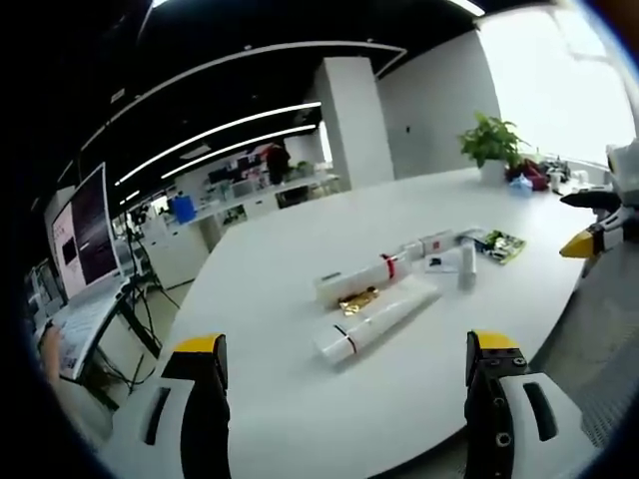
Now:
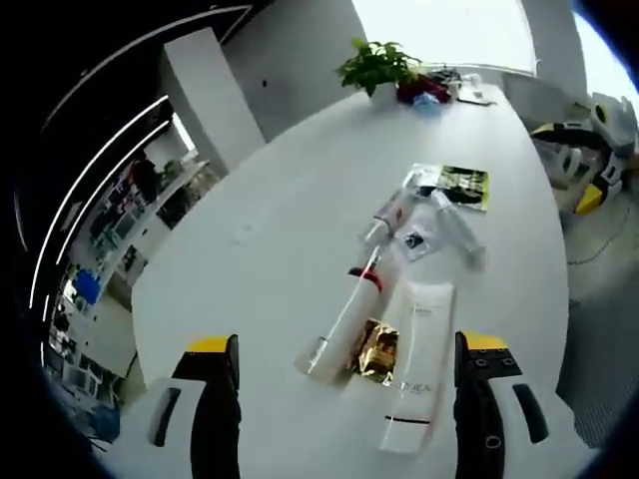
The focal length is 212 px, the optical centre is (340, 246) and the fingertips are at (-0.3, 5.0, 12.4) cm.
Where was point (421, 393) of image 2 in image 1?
[369, 325]
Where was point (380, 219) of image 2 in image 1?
[421, 241]
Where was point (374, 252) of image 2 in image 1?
[402, 254]
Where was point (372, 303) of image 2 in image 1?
[380, 280]
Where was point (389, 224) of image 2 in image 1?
[425, 247]
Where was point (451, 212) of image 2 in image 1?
[469, 250]
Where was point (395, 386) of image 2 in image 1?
[358, 316]
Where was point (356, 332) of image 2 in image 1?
[359, 285]
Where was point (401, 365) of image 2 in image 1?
[371, 310]
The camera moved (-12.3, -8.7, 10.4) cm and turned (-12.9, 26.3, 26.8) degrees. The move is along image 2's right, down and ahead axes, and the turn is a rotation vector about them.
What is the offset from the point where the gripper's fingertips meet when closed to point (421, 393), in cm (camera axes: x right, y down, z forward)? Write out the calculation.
In image 1: (369, 325)
Lens distortion: too large to triangulate
Estimated depth ≈ 14.1 cm
Right of the camera ≈ 7.1 cm
Down from the camera ≈ 12.8 cm
Offset = (right, down, depth) − fingertips = (7.1, 12.8, 14.1) − (-0.3, 5.0, 12.4) = (7.4, 7.8, 1.7) cm
If I closed now, would that point be between the fingertips? no
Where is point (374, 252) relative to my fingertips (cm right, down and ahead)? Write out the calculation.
In image 1: (402, 254)
Lens distortion: small
Without the rotation = (402, 254) rotated by (12.9, -26.3, -26.8) degrees = (292, 201)
Shift in x = 292 − 374 = -82 px
Pixels from centre = 292 − 340 = -48 px
Depth = (focal length × move right − pixels from centre × move ahead) ÷ shift = (212 × (-12.3) − (-48) × 10.4) ÷ (-82) = (-2607.6 − (-499.2)) ÷ (-82) = -2108.4 ÷ (-82) = 25.7 cm
Right of the camera = (x − centre x) × depth ÷ focal length = (374 − 340) × 25.7 ÷ 212 = 4.1 cm
Down from the camera = (y − centre y) × depth ÷ focal length = (252 − 246) × 25.7 ÷ 212 = 0.7 cm
Offset = (right, down, depth) − fingertips = (4.1, 0.7, 25.7) − (-0.3, 5.0, 12.4) = (4.4, -4.3, 13.3) cm
If I closed now, would that point be between the fingertips? no
